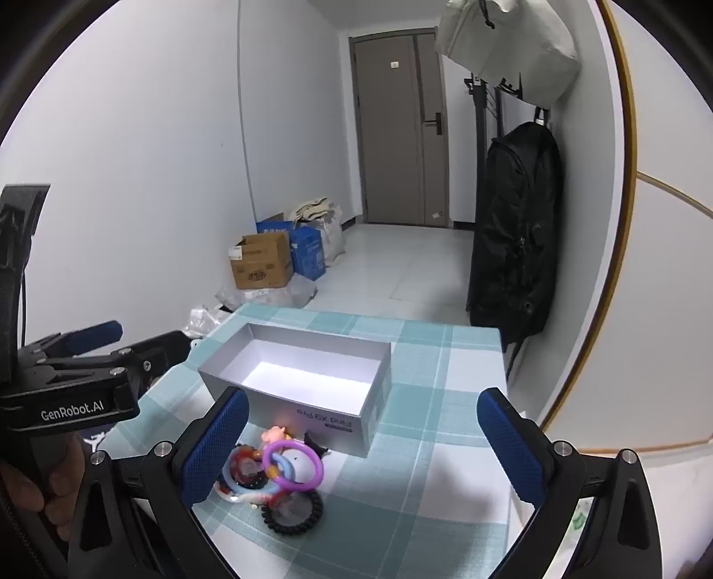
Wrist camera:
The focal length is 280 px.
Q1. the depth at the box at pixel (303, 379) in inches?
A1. 12.3 inches

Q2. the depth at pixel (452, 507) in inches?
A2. 6.6 inches

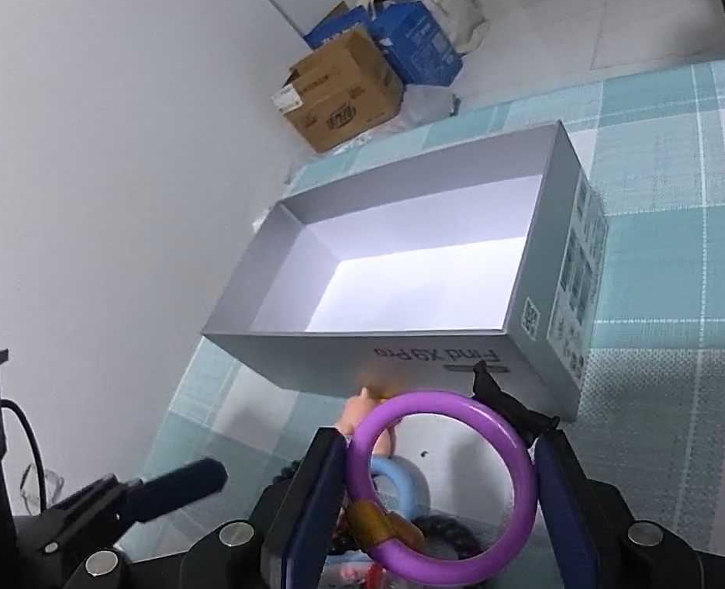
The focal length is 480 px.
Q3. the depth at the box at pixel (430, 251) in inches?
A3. 10.3 inches

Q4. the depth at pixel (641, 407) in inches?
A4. 5.5 inches

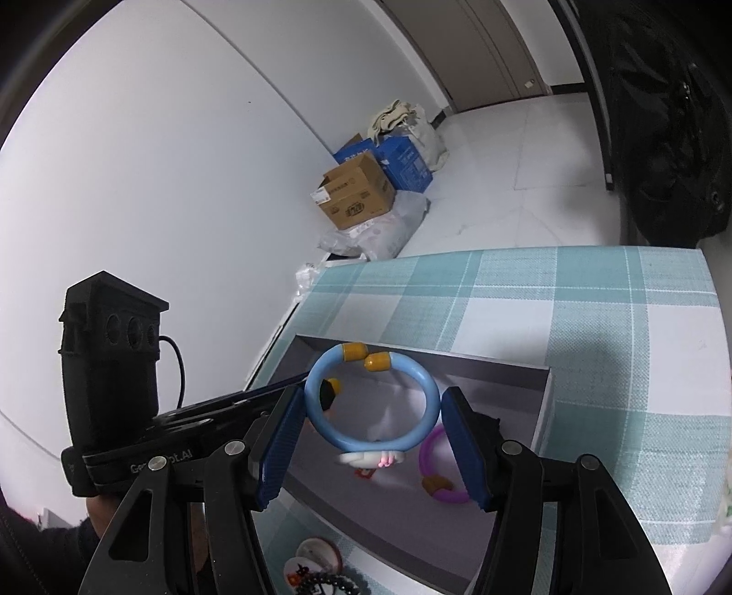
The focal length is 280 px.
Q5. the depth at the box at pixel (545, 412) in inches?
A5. 3.4 inches

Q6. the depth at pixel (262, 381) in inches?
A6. 12.3 inches

